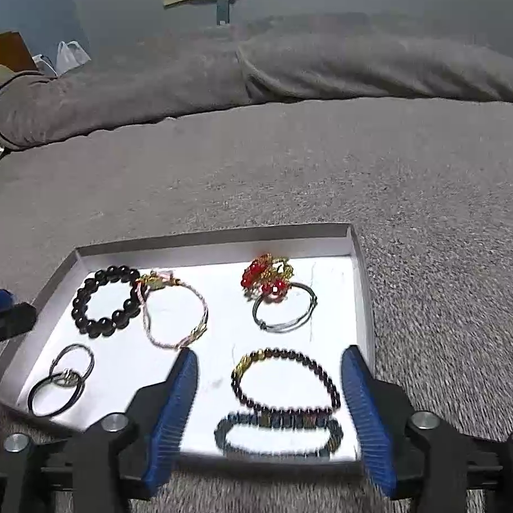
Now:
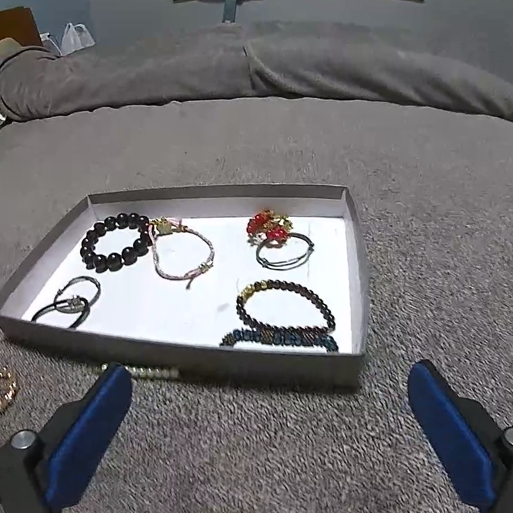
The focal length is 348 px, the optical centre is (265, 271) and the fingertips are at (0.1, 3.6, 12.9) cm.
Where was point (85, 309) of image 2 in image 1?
[79, 383]
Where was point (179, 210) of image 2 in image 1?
[171, 258]
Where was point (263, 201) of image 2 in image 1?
[259, 245]
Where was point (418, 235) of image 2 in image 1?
[436, 271]
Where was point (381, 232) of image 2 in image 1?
[394, 272]
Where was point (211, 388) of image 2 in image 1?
[208, 479]
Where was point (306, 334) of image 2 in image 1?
[307, 417]
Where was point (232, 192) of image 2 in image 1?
[226, 237]
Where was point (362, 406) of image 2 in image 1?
[368, 496]
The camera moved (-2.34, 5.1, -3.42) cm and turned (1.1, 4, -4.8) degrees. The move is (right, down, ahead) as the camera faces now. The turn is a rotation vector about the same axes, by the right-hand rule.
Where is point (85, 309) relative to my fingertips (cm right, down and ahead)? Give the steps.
Same point in image 1: (79, 383)
Lens distortion: too large to triangulate
Estimated depth ≈ 26.2 cm
Right of the camera ≈ -15.1 cm
Down from the camera ≈ 3.2 cm
From the fingertips = (right, down, depth) - fingertips = (-15.1, 3.2, 26.2) - (0.1, 3.6, 12.9) = (-15.2, -0.4, 13.3) cm
Is that point where the fingertips would close? no
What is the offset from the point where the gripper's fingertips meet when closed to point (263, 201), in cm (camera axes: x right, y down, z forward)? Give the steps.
Same point in image 1: (259, 245)
Lens distortion: small
Corrected for the turn = (259, 245) rotated by (-1.1, -4, 4.8) degrees = (237, 250)
Parallax in y = 250 - 201 = 49 px
Pixels from centre = 250 - 271 = -21 px
Depth = (focal length · move down - pixels from centre · move ahead) / parallax = (348 · 5.1 - (-21) · (-3.42)) / 49 = (1774.8 - 71.82) / 49 = 1702.98 / 49 = 34.8 cm
Right of the camera = (x - centre x) · depth / focal length = (263 - 265) · 34.8 / 348 = -0.2 cm
Down from the camera = (y - centre y) · depth / focal length = (201 - 271) · 34.8 / 348 = -7.0 cm
From the fingertips = (right, down, depth) - fingertips = (-0.2, -7.0, 34.8) - (0.1, 3.6, 12.9) = (-0.3, -10.6, 21.9) cm
Is that point where the fingertips would close? no
